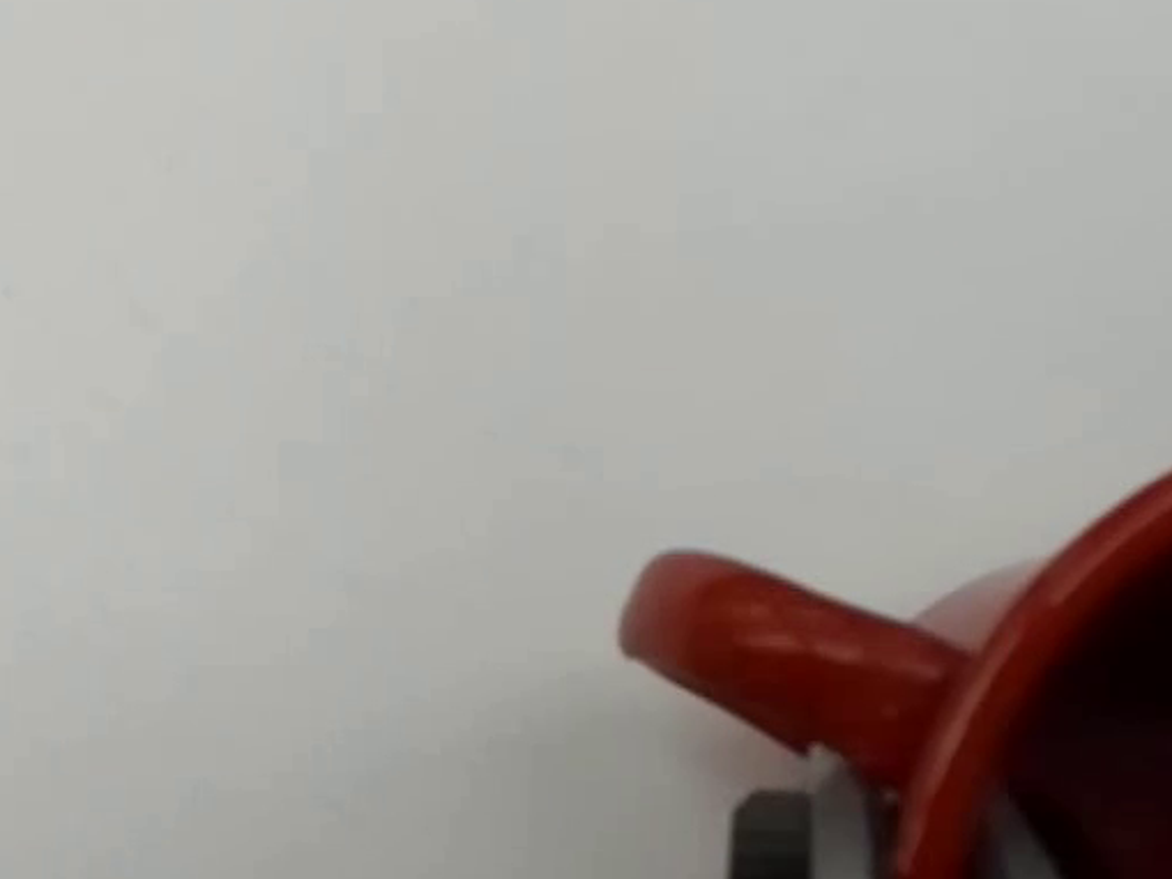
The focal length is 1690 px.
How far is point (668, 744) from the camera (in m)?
0.22
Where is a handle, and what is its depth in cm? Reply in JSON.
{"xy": [827, 675], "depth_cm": 16.6}
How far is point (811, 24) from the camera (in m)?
0.23
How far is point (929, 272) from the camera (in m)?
0.23
